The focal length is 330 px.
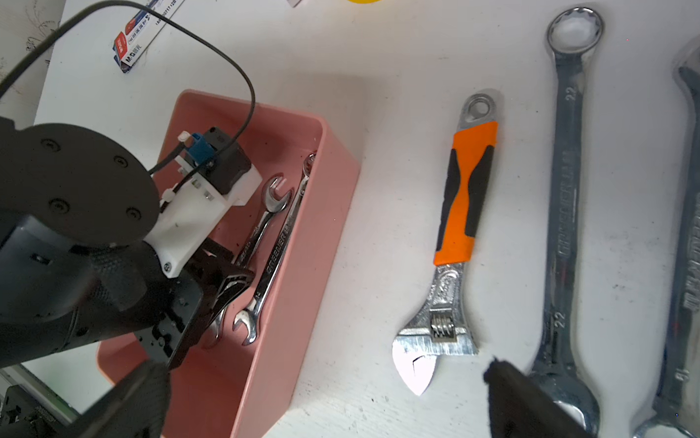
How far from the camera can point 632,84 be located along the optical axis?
0.752 ft

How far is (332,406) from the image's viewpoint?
0.905ft

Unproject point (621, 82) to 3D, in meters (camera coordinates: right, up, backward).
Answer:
(0.176, 0.085, -0.231)

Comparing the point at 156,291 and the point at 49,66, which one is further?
the point at 49,66

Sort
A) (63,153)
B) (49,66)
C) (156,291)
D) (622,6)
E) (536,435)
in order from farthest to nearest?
1. (49,66)
2. (622,6)
3. (156,291)
4. (63,153)
5. (536,435)

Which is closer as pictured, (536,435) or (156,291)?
(536,435)

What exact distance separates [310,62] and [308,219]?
17.3 cm

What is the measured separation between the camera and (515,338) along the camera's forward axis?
0.237m

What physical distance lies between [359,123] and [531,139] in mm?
130

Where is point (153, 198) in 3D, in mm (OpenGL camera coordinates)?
(-95, 9, -150)

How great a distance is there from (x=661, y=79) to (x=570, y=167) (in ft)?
0.243

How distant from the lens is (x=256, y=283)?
12.11 inches

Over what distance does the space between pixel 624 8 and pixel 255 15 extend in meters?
0.326

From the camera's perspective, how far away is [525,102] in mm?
249

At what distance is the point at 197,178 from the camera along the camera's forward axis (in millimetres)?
212

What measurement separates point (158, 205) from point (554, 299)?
0.238 metres

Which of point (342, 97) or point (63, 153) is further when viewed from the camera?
point (342, 97)

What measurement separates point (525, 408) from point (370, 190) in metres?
0.208

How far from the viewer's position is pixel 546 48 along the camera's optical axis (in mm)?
247

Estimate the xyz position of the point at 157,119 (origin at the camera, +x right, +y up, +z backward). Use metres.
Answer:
(-0.249, 0.119, -0.395)

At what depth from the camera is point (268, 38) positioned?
13.44 inches

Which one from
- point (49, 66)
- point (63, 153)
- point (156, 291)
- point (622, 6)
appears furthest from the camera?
point (49, 66)

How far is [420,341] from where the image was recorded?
0.249 m
